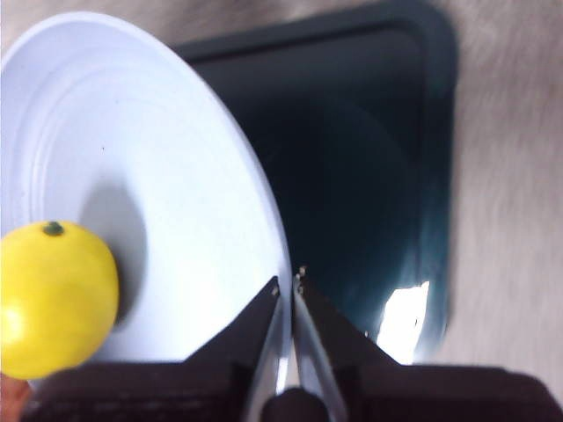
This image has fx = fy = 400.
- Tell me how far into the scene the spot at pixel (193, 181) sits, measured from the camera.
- 6.4 inches
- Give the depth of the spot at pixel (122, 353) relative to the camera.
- 8.1 inches
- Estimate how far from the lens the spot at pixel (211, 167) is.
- 6.1 inches
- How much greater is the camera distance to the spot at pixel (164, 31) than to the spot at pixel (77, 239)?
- 2.2 inches
